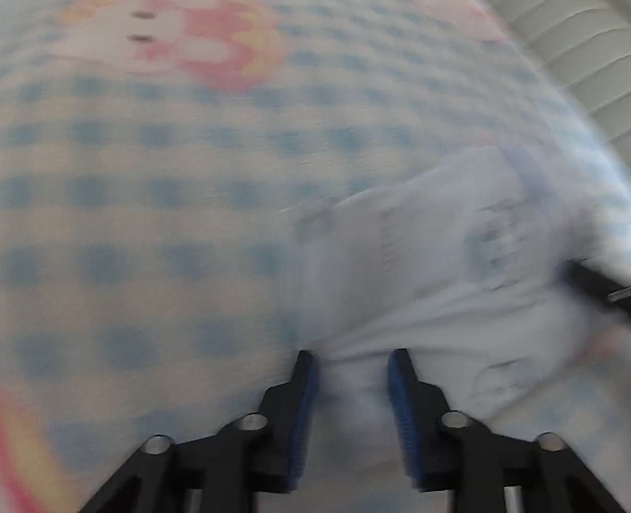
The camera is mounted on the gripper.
Which is closer to where the photo was taken from, the point at <296, 243> or the point at <372, 99>?
A: the point at <296, 243>
B: the point at <372, 99>
Answer: A
Which is closer to where the photo was taken from, the blue-and-white blanket at pixel <145, 166> or the point at <383, 103>?
A: the blue-and-white blanket at pixel <145, 166>
B: the point at <383, 103>
Answer: A
Which is closer to where the photo was taken from, the point at <349, 405> or the point at <503, 123>?
A: the point at <503, 123>
B: the point at <349, 405>
Answer: B
Which is closer to where the photo was taken from, the point at <260, 172> or the point at <571, 38>?
A: the point at <571, 38>
B: the point at <260, 172>
Answer: B
